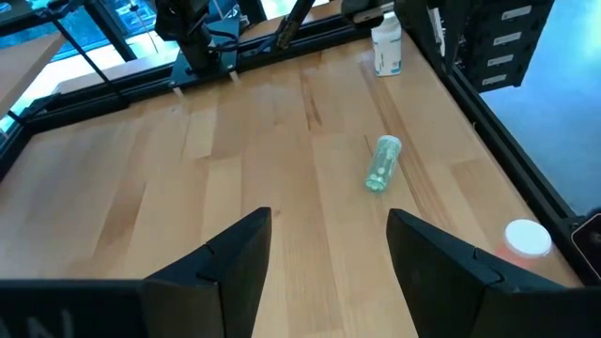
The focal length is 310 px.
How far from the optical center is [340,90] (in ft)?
1.471

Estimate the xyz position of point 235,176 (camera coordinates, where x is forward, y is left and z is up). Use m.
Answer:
(0.390, 0.087, -0.007)

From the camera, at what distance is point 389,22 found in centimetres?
38.8

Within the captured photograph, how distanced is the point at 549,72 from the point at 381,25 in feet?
5.106

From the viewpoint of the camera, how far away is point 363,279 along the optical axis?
0.899 feet

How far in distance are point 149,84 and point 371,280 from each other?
517mm

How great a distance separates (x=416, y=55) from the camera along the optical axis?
1.504ft

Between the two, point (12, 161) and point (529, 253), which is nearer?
point (529, 253)

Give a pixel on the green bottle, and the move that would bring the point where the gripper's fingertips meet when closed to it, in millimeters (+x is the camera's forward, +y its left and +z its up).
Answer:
[382,161], offset (216, -75, 30)

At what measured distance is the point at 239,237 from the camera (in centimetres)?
8.0

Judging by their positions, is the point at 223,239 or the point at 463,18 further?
the point at 463,18

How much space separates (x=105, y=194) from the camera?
16.73 inches

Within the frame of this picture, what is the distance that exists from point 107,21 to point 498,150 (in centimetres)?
231.0

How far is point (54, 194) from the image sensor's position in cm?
45.1

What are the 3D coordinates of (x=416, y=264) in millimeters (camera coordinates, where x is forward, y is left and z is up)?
(83, -31, -25)

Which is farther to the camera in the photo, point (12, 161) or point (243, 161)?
point (12, 161)

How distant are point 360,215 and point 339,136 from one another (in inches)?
4.70

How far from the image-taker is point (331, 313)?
26.2 cm
